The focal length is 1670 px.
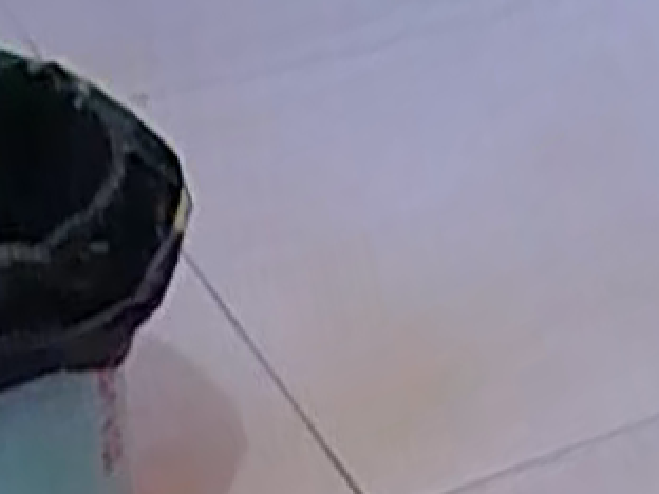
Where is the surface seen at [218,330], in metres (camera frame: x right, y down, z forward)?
(-0.083, 0.062, 1.248)

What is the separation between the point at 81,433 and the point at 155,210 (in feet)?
0.460

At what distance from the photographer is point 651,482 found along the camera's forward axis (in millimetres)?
1089

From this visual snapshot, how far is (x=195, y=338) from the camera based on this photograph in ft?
4.093

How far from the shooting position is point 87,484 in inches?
39.32

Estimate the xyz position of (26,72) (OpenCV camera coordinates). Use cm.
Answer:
(-18.0, -10.3, 100.0)

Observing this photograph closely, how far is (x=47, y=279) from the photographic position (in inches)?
34.68

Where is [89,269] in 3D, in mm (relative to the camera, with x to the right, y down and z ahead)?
(-128, 12, 895)

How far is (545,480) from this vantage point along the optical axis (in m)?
1.107

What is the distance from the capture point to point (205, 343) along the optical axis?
125.8cm

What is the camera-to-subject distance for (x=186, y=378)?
1262 millimetres

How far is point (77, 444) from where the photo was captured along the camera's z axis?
3.161ft

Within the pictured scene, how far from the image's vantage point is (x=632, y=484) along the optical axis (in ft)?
3.563
